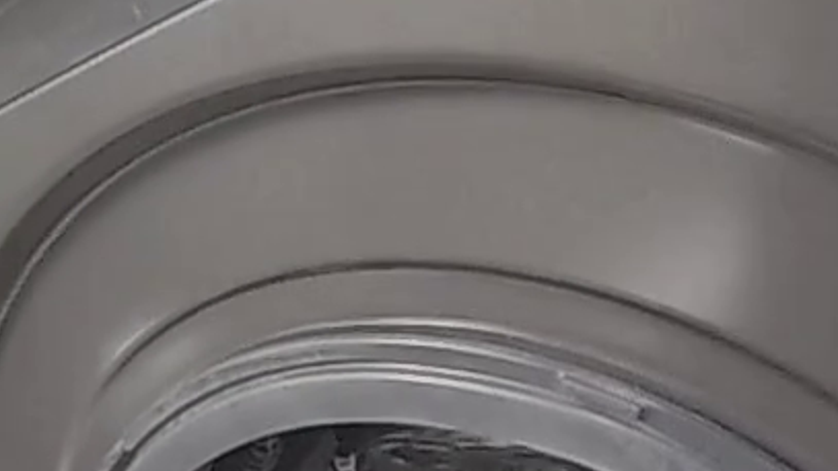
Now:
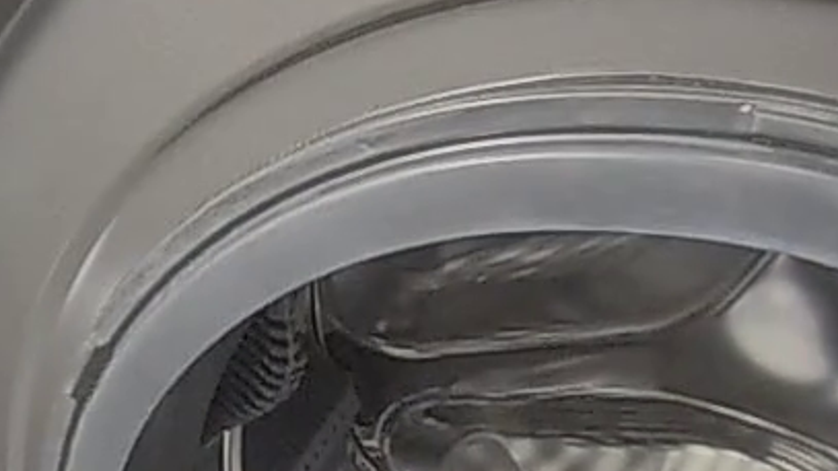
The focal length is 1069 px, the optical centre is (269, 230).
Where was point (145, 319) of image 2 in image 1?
[159, 438]
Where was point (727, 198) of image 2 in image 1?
[558, 429]
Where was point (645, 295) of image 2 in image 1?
hidden
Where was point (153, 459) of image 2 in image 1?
out of view
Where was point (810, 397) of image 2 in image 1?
out of view
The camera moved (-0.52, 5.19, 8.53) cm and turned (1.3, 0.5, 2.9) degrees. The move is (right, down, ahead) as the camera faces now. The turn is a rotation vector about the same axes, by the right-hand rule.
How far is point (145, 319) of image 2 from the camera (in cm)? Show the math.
Same point in image 1: (159, 438)
Lens distortion: small
Corrected for the turn = (159, 438) rotated by (-1.3, -0.5, -2.9) degrees = (160, 469)
Parallax in y = 469 - 319 = 150 px
Pixels from centre = 469 - 230 = 239 px
Depth = (focal length × move down - pixels from centre × move ahead) / parallax = (1069 × 5.19 - 239 × 8.53) / 150 = (5548.11 - 2038.67) / 150 = 3509.44 / 150 = 23.4 cm
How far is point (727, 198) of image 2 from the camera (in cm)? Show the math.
Same point in image 1: (558, 429)
Lens distortion: too large to triangulate
Depth by eye ≈ 15.4 cm
